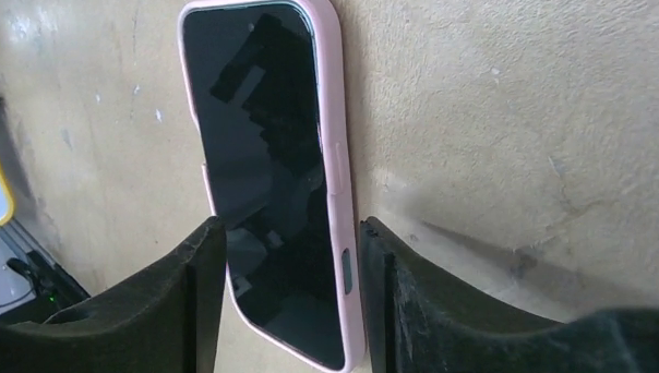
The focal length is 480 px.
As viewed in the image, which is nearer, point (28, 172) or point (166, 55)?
point (166, 55)

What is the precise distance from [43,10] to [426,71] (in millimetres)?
280

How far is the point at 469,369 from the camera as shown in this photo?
56 millimetres

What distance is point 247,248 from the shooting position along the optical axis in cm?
20.7

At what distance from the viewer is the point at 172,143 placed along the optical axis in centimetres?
24.1

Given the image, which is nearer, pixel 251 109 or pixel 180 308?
pixel 180 308

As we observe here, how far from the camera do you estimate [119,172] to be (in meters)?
0.301

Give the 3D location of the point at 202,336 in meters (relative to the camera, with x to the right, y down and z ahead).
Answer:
(-0.029, 0.034, 0.105)

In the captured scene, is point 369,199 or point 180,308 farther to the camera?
point 369,199

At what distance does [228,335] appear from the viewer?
10.86 inches

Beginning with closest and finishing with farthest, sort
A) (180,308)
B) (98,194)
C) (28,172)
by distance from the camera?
1. (180,308)
2. (98,194)
3. (28,172)

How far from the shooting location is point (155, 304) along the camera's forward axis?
0.078 meters

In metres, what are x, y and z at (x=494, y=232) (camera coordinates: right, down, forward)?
(0.047, 0.013, 0.139)

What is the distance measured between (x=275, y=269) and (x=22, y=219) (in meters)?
0.489

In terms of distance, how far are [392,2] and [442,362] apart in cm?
10.2

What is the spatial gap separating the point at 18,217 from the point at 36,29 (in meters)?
0.334

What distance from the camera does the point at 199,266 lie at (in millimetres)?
102

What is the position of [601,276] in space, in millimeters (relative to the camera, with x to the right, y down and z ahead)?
(68, 23, 124)

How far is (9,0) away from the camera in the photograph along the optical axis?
0.328 m

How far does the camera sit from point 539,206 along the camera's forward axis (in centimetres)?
12.8

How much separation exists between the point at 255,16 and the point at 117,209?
8.86 inches

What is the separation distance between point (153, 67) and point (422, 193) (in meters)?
0.153

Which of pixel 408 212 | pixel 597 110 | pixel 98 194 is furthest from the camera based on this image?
pixel 98 194
